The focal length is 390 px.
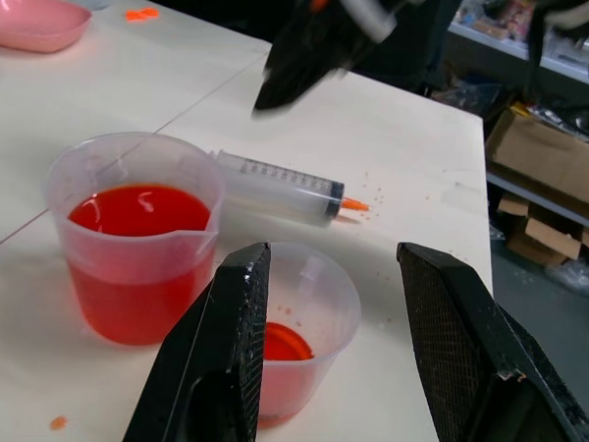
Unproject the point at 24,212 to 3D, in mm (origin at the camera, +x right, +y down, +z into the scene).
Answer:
(-231, -7, 332)

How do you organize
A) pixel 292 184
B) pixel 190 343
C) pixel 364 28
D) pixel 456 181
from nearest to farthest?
pixel 190 343
pixel 364 28
pixel 292 184
pixel 456 181

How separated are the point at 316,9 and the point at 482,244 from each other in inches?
13.08

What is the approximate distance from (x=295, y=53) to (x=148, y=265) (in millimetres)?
146

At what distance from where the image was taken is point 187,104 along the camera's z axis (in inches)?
20.59

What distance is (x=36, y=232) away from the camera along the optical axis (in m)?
0.314

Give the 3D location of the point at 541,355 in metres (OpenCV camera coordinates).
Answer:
(0.040, 0.022, 0.061)

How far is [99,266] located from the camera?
0.208 metres

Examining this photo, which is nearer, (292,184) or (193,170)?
(193,170)

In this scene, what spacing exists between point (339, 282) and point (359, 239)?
6.84 inches

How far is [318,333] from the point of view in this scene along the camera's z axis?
24.9 centimetres

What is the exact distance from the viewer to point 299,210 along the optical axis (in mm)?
387

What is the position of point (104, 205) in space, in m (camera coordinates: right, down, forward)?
(-0.122, -0.010, 0.250)

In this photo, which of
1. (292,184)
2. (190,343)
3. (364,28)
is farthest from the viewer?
(292,184)

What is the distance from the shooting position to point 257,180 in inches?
14.69

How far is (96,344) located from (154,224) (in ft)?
0.298

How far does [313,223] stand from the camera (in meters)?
0.396

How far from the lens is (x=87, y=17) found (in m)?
0.570

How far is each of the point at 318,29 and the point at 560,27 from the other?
15.6 cm

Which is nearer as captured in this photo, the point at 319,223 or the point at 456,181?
the point at 319,223

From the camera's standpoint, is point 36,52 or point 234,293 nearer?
point 234,293

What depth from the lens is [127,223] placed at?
25.2 cm

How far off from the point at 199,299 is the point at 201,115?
47.7cm
